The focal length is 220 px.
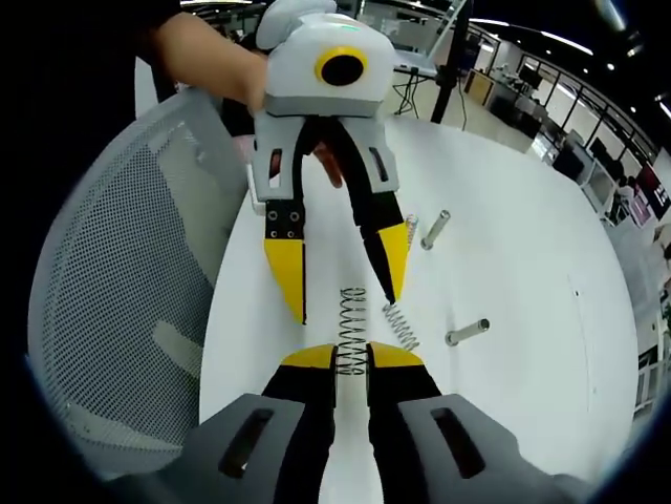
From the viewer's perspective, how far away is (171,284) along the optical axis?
174mm

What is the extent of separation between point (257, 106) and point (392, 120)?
1.400 ft

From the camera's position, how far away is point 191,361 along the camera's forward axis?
176 mm

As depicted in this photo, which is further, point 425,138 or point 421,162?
point 425,138

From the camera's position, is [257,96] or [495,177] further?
[495,177]

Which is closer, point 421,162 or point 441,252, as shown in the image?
point 441,252

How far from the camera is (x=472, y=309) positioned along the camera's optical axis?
21.8cm

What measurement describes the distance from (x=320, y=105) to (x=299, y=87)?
1.9 centimetres

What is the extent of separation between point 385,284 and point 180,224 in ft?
0.70

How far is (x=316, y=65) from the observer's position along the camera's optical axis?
3.33 inches

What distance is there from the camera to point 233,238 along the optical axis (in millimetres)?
241

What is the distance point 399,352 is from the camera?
0.10 meters

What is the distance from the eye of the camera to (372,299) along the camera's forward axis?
217 millimetres

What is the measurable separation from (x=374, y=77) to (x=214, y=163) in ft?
0.77

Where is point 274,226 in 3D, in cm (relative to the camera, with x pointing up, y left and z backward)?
(1.2, 3.8, -11.8)

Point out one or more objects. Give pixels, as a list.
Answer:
- steel spring (352, 329)

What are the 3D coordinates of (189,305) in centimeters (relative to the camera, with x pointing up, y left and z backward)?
(-6.1, 16.7, -19.2)

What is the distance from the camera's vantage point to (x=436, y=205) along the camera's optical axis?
30.5 cm
